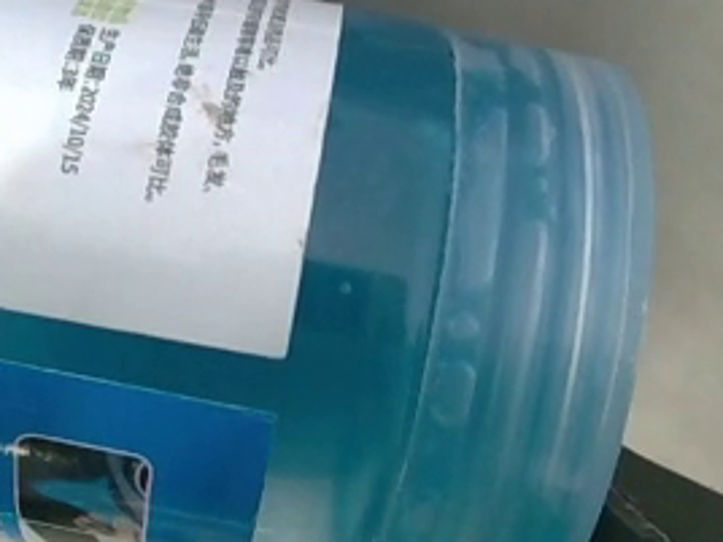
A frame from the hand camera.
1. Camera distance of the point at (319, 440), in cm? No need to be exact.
Its depth is about 8 centimeters.
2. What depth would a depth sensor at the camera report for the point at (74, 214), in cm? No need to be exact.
Estimated at 8 centimeters.
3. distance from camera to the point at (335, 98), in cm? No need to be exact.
I'd say 9 centimeters.
